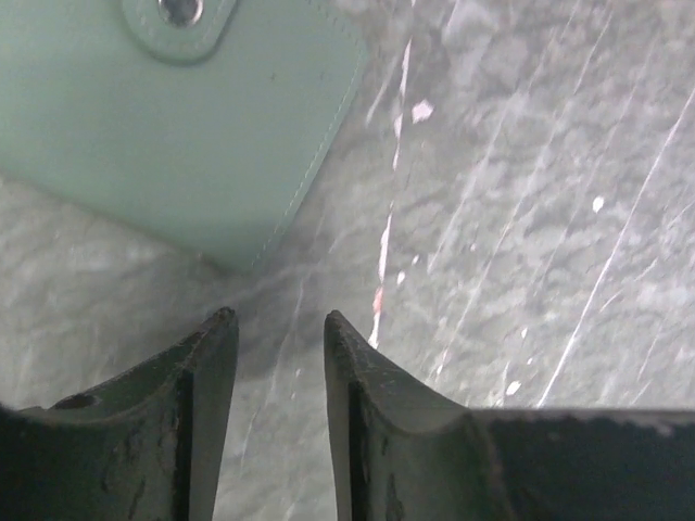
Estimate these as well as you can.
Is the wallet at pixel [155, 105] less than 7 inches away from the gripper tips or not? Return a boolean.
True
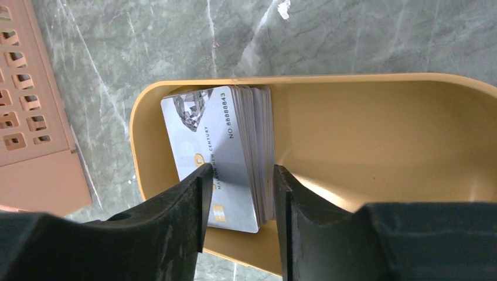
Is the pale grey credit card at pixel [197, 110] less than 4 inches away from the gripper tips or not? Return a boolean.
True
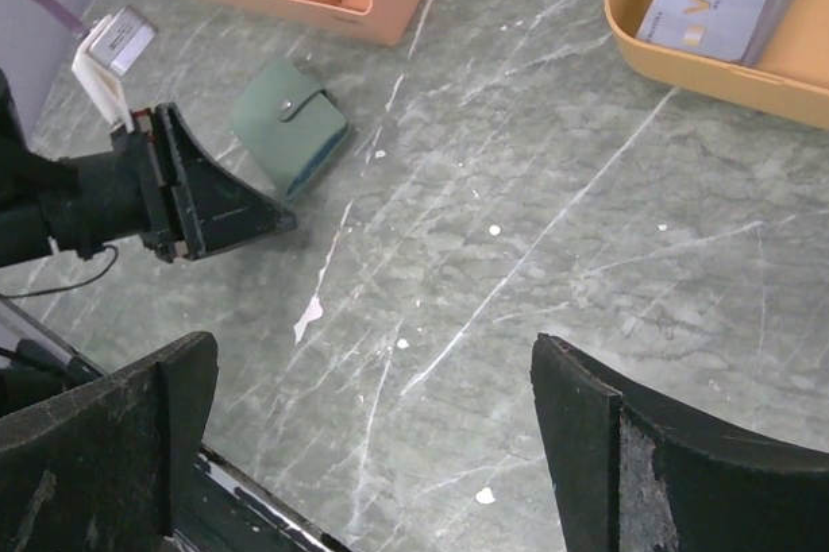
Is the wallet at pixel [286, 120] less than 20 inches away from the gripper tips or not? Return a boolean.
True
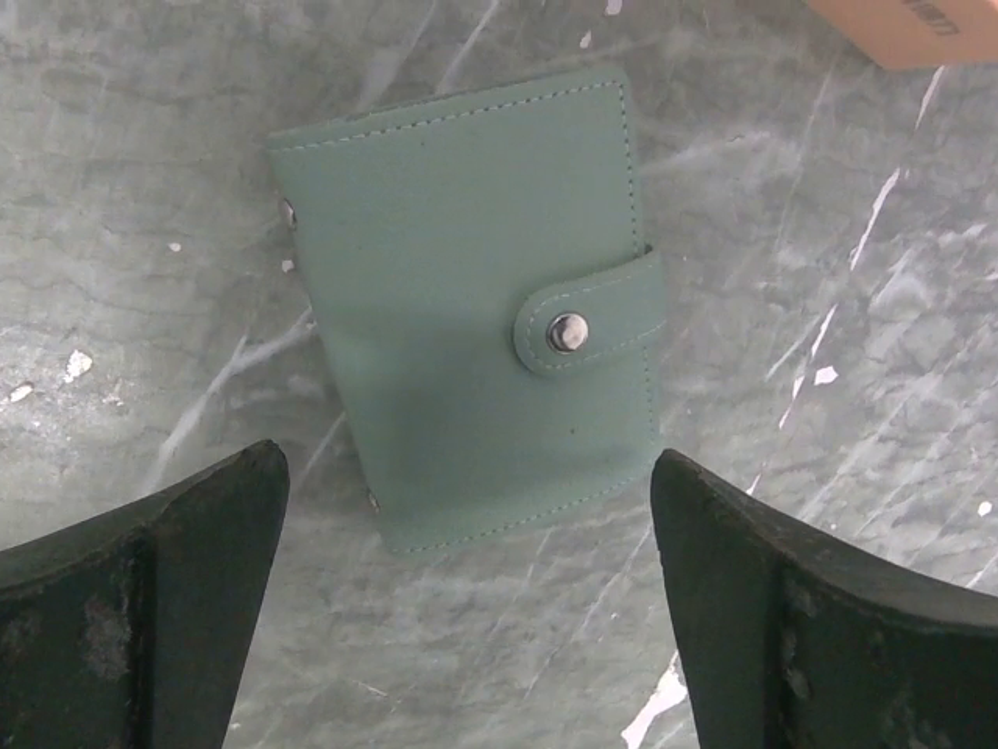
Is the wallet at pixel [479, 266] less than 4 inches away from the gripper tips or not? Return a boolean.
True
